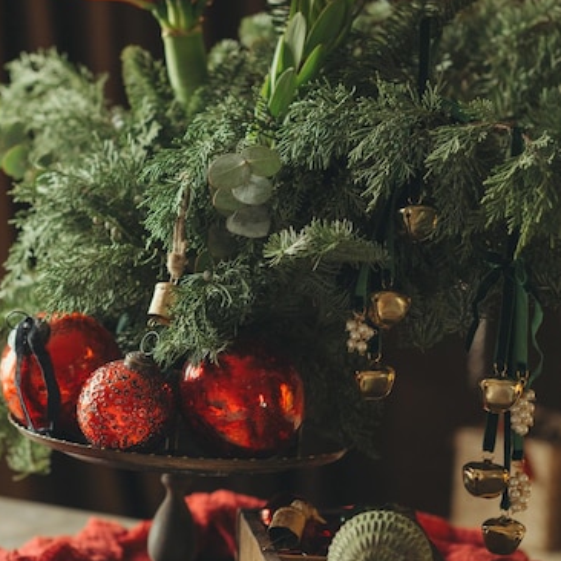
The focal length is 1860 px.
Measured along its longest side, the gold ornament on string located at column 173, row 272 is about 0.1 m.
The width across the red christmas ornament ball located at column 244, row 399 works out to 0.1 m.
